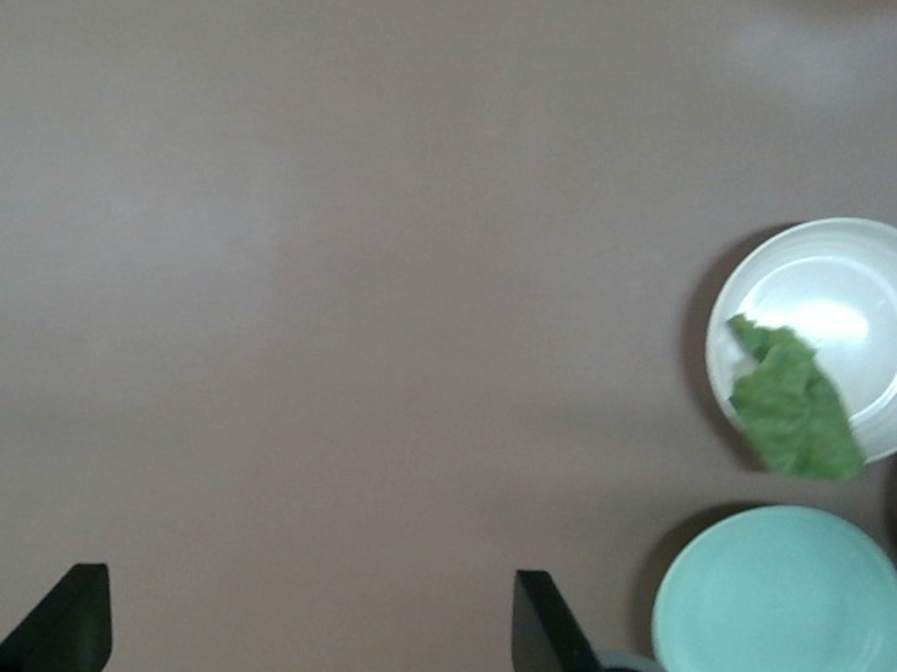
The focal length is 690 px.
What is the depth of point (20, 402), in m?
0.606
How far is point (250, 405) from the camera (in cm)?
59.4
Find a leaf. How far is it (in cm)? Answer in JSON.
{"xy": [793, 414], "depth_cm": 54.3}
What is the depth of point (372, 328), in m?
0.585
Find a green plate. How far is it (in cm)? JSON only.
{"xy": [784, 605], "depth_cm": 56.6}
